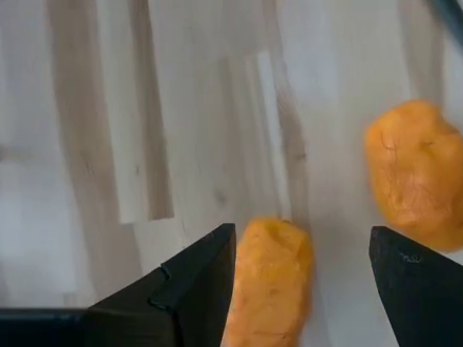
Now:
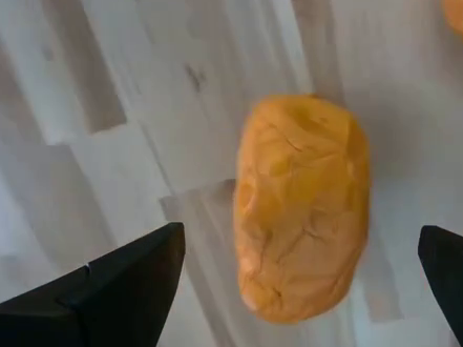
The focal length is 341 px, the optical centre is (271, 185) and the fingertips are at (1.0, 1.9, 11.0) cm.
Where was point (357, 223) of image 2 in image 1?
[299, 301]
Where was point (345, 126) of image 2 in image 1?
[299, 241]
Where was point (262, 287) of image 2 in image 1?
[237, 336]
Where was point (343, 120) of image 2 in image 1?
[298, 237]
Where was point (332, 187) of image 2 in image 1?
[285, 276]
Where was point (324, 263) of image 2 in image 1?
[277, 325]
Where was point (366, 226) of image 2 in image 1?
[308, 306]
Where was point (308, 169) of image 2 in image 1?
[272, 263]
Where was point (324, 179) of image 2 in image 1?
[281, 270]
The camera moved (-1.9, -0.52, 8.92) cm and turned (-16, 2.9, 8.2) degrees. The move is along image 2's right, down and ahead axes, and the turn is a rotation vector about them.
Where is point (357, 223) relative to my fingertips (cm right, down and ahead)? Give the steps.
Match in image 1: (299, 301)
Lens distortion: small
Corrected for the turn = (299, 301) rotated by (16, -2.9, -8.2) degrees = (289, 198)
Shift in x = 289 − 357 = -68 px
Pixels from centre = 289 − 271 = 18 px
Depth = (focal length × move right − pixels from centre × move ahead) / shift = (341 × (-1.9) − 18 × 8.92) / (-68) = (-647.9 − 160.56) / (-68) = -808.46 / (-68) = 11.9 cm
Right of the camera = (x − centre x) × depth / focal length = (357 − 271) × 11.9 / 341 = 3.0 cm
Down from the camera = (y − centre y) × depth / focal length = (223 − 185) × 11.9 / 341 = 1.3 cm
From the fingertips = (right, down, depth) − fingertips = (3.0, 1.3, 11.9) − (1.0, 1.9, 11.0) = (2.0, -0.6, 0.9) cm
Would closing now pinch that exact spot? maybe
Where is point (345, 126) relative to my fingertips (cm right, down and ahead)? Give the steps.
Match in image 1: (299, 241)
Lens distortion: small
Corrected for the turn = (299, 241) rotated by (16, -2.9, -8.2) degrees = (282, 142)
Shift in x = 282 − 345 = -63 px
Pixels from centre = 282 − 271 = 11 px
Depth = (focal length × move right − pixels from centre × move ahead) / shift = (341 × (-1.9) − 11 × 8.92) / (-63) = (-647.9 − 98.12) / (-63) = -746.02 / (-63) = 11.8 cm
Right of the camera = (x − centre x) × depth / focal length = (345 − 271) × 11.8 / 341 = 2.6 cm
Down from the camera = (y − centre y) × depth / focal length = (126 − 185) × 11.8 / 341 = -2.0 cm
From the fingertips = (right, down, depth) − fingertips = (2.6, -2.0, 11.8) − (1.0, 1.9, 11.0) = (1.6, -3.9, 0.8) cm
Would closing now pinch that exact spot? no
